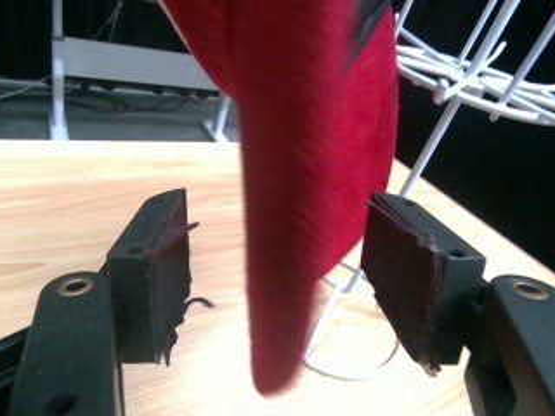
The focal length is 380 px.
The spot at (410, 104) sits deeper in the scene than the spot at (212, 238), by 115 centimetres.
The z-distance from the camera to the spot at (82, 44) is 133 centimetres.
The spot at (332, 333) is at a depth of 30 centimetres.
